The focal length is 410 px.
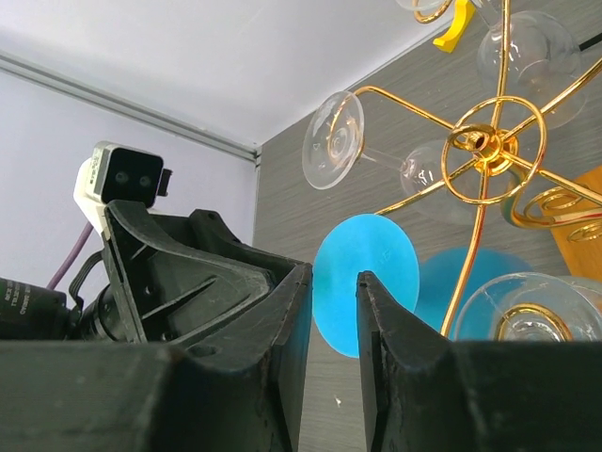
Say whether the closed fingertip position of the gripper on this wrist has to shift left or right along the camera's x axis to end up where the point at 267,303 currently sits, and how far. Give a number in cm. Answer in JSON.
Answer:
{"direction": "left", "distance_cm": 2.0}

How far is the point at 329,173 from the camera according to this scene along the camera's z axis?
10.90 inches

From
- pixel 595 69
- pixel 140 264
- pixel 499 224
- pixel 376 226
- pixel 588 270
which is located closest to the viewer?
pixel 595 69

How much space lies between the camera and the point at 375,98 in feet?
2.505

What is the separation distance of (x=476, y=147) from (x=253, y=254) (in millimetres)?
153

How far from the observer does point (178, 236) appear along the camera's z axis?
292 mm

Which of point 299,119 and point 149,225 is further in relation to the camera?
point 299,119

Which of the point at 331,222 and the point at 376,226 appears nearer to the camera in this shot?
the point at 376,226

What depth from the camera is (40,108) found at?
874 mm

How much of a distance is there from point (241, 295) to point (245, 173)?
966 mm

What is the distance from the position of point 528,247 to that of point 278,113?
26.33 inches

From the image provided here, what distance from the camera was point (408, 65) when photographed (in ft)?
2.341

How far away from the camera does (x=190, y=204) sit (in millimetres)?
1038

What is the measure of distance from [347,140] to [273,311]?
0.188 meters

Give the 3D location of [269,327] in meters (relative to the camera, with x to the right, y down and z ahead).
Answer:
(-0.006, 0.022, 0.088)

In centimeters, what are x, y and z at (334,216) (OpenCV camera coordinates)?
(6.7, -1.9, 78.8)

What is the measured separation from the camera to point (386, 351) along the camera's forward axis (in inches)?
2.73

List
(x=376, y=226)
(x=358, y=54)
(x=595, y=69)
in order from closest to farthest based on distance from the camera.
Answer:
(x=595, y=69) < (x=376, y=226) < (x=358, y=54)

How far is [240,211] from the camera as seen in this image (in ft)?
3.685

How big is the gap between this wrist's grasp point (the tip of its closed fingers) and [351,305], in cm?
7.1

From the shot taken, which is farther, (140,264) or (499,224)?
(499,224)

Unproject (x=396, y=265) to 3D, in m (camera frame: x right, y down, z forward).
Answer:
(0.048, 0.019, 0.198)

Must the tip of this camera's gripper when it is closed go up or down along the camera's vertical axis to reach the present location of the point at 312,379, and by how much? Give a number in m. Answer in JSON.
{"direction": "down", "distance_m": 0.262}

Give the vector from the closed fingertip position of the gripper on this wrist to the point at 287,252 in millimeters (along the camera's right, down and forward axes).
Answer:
(-39, 41, 745)

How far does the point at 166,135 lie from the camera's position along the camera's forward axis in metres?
1.028

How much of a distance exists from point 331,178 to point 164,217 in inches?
4.81

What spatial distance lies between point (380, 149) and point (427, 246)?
0.216 metres
